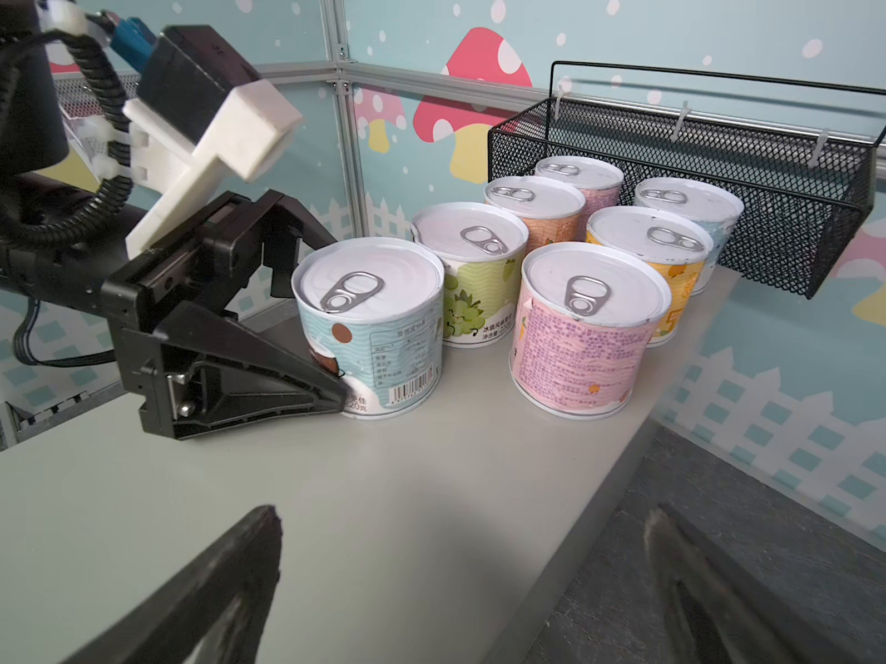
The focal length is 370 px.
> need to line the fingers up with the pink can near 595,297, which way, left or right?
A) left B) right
B)
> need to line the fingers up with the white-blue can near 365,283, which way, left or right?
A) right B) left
B)
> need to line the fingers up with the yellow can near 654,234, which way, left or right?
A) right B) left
A)
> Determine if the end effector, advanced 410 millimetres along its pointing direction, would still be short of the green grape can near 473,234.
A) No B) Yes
A)
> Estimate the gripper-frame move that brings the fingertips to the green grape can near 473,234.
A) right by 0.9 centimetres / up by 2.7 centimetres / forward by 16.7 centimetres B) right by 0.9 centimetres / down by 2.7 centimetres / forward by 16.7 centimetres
A)
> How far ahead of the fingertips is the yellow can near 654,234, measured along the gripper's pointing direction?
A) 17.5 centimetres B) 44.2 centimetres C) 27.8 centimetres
A)
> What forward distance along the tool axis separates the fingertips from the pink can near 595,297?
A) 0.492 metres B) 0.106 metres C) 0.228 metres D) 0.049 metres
B)
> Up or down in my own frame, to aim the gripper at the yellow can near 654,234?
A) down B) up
B)
